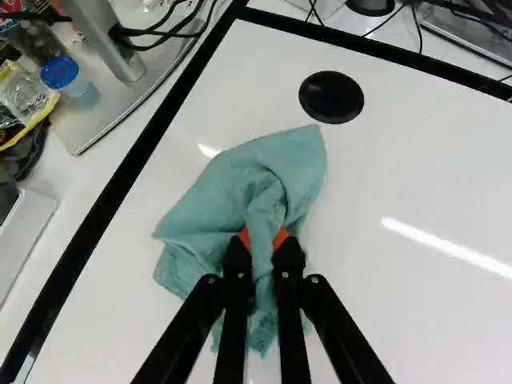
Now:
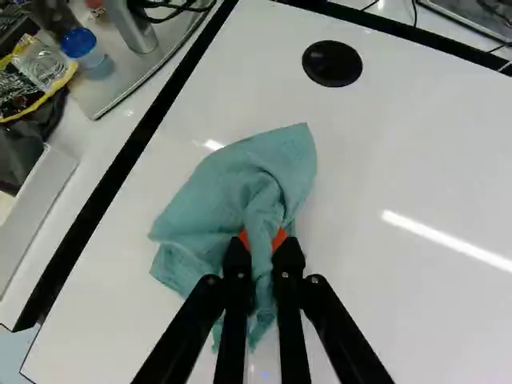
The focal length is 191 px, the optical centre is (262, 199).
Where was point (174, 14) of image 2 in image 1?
[161, 41]
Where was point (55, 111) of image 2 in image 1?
[36, 146]
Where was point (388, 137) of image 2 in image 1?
[393, 180]
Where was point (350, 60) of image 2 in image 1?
[350, 93]
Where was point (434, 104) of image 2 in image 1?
[441, 141]
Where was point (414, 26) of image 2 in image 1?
[419, 52]
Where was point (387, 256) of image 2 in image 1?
[395, 320]
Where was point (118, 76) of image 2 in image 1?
[103, 106]
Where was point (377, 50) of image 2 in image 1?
[379, 81]
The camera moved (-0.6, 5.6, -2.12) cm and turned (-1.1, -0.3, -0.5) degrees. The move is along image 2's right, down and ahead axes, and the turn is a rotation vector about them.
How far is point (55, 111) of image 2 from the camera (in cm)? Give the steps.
In image 1: (36, 146)
Lens distortion: too large to triangulate
Depth by eye ≈ 31.9 cm
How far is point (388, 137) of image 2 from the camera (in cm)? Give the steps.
In image 1: (393, 180)
Lens distortion: small
With the camera's turn undone = (393, 180) rotated by (1.1, 0.3, 0.5) degrees = (395, 177)
Disparity in y = 177 − 137 = 40 px
Pixels from centre = 177 − 199 = -22 px
Depth = (focal length × move down − pixels from centre × move ahead) / disparity = (191 × 5.6 − (-22) × (-2.12)) / 40 = (1069.6 − 46.64) / 40 = 1022.96 / 40 = 25.6 cm
